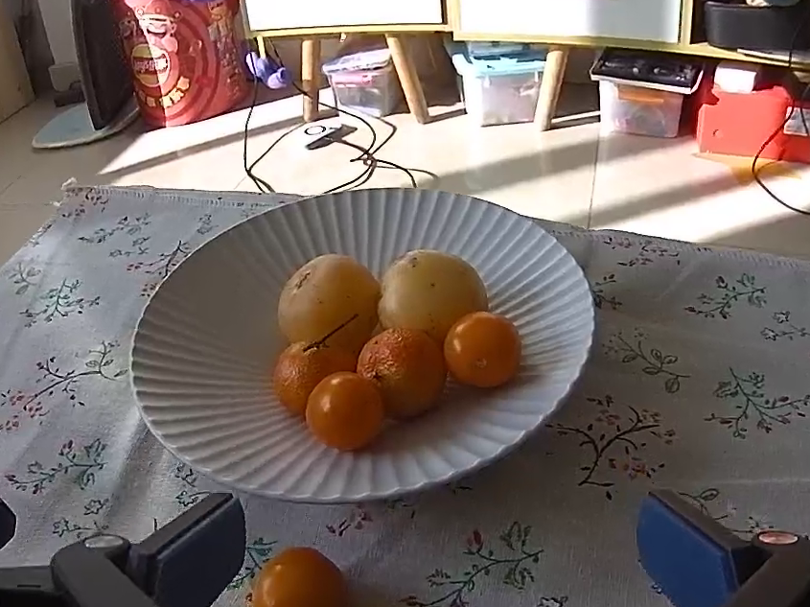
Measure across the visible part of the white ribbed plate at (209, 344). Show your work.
Real size ≈ 19.5 cm
Edges: (132, 374), (593, 316)
Size in the image = √((593 - 132)² + (374 - 316)²) = 465 px
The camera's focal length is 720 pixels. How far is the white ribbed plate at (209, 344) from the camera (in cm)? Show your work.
Depth = focal length · real size / size in the image = 720 · 19.5 / 465 = 30.2 cm
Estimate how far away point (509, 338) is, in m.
0.277
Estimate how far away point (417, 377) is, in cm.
27.5
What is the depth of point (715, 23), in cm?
95.6
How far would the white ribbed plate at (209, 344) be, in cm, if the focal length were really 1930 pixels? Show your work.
Depth = focal length · real size / size in the image = 1930 · 19.5 / 465 = 80.9 cm
